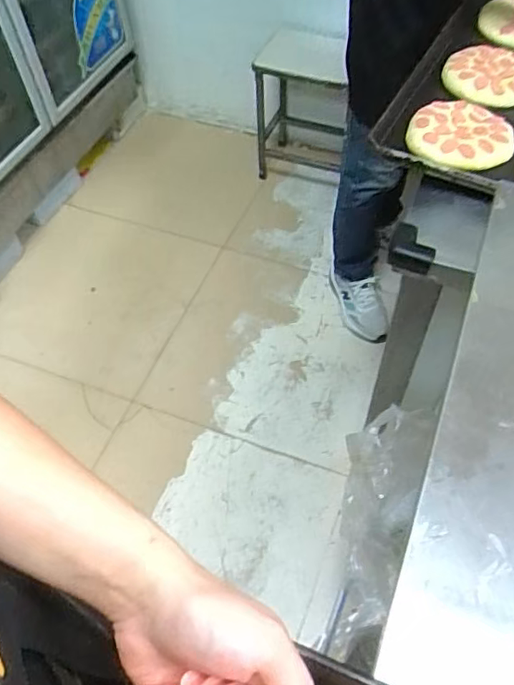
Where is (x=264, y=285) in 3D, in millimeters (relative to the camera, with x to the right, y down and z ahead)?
(23, -173, 1714)

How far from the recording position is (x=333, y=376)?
60.12 inches

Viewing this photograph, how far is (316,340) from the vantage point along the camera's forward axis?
158.9 centimetres

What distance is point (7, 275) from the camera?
1.755 m

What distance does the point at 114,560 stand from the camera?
26.5 cm

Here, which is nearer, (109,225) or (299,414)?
(299,414)

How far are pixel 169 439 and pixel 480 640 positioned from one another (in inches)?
44.84

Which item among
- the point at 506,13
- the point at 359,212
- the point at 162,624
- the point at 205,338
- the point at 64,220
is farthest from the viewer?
the point at 64,220

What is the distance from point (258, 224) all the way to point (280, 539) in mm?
1030

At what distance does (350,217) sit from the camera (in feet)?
4.718

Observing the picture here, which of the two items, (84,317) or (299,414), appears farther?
(84,317)

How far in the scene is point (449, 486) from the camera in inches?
16.92

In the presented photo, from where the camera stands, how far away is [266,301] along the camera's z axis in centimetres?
166.9

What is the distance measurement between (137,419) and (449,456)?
1.134 metres

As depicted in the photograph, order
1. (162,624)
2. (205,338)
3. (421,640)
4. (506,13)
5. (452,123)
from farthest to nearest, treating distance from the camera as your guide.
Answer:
(205,338) > (506,13) > (452,123) > (421,640) > (162,624)

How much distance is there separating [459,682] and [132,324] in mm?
1419

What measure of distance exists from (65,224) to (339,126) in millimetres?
1008

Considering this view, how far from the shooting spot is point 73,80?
174.0 centimetres

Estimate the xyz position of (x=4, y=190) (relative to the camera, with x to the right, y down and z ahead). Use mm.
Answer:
(-700, -421, 1610)

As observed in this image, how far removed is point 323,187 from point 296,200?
10.3 cm

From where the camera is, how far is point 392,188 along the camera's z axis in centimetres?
133.2

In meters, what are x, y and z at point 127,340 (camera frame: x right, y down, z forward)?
(-0.368, -0.006, 1.627)
